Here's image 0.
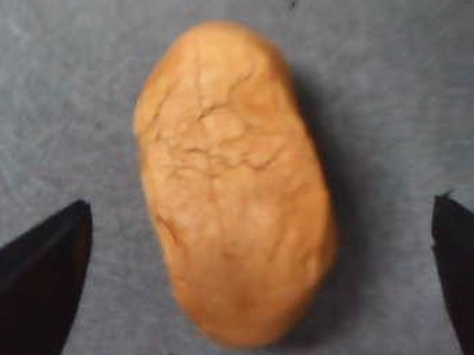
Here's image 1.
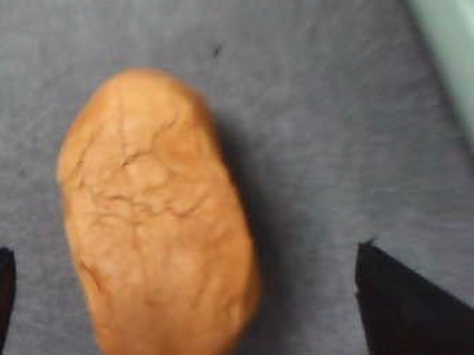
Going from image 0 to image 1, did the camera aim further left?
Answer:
No.
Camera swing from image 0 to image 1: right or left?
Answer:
Right.
